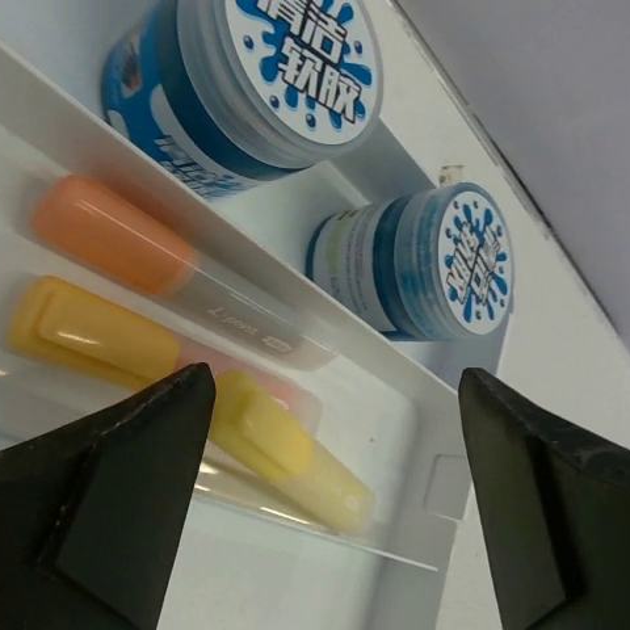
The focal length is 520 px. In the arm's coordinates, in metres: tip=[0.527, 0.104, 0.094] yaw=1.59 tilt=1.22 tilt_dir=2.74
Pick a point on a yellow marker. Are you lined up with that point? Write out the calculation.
Yellow marker: pixel (252, 427)
Spot straight below the gripper: (249, 380)
Error right in the picture ≈ 0.000 m
Error up in the picture ≈ -0.015 m
Picture right, in the arm's axes = (cos(yaw), sin(yaw)) = (cos(1.59), sin(1.59)) = (-0.019, 1.000)
Picture up, in the arm's axes = (-sin(yaw), cos(yaw)) = (-1.000, -0.019)
Move = error right × picture right + error up × picture up = 0.000 × (-0.019, 1.000) + (-0.015) × (-1.000, -0.019) = (0.015, 0.000) m
Goal = tip + move = (0.527, 0.104) + (0.015, 0.000) = (0.542, 0.104) m
Distance to move = √(0.015² + 0.000²) = 0.015 m
Lined up (within 0.02 m)? 0.015 < 0.02, so yes
